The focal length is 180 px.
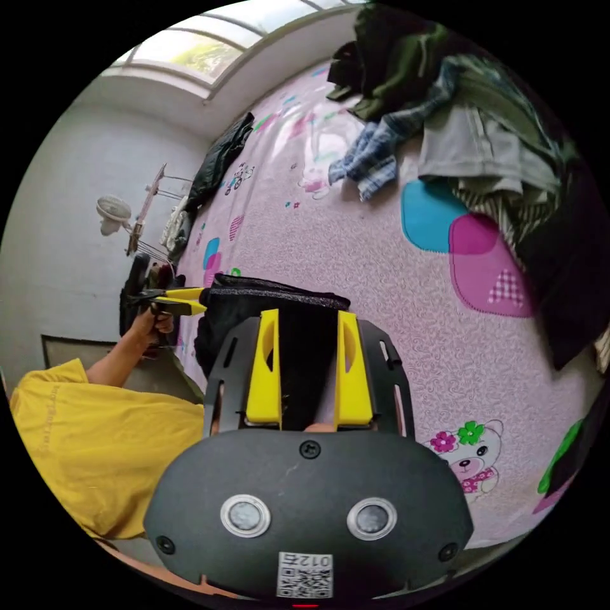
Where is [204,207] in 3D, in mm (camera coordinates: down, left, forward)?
(-569, 562, 791)

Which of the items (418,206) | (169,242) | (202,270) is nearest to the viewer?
(418,206)

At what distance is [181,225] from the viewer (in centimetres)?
86.3

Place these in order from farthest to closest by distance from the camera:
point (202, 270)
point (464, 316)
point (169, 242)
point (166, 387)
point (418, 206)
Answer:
point (166, 387), point (169, 242), point (202, 270), point (418, 206), point (464, 316)

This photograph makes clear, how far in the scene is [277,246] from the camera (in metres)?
0.341

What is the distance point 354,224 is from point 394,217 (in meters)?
0.062

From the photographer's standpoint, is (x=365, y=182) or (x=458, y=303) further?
(x=365, y=182)

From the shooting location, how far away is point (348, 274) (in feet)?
0.807

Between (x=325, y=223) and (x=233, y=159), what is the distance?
0.850m

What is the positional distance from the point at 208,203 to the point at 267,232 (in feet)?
2.322

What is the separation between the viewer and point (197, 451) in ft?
0.128

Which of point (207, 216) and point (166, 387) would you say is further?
point (166, 387)

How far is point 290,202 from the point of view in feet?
1.111

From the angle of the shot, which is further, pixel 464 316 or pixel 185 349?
pixel 185 349

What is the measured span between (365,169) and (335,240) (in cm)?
12.7

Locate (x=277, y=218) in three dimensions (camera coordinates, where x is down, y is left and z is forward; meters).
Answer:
(-0.201, 0.063, 0.356)

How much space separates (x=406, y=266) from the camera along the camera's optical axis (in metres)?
0.197

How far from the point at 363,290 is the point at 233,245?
0.406 m

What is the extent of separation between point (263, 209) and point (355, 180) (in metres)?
0.258

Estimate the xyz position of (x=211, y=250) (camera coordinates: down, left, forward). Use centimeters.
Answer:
(-22.5, 35.2, 58.4)

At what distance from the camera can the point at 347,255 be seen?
24.9cm

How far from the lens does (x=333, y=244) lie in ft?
0.872

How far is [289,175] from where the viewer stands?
1.180 feet
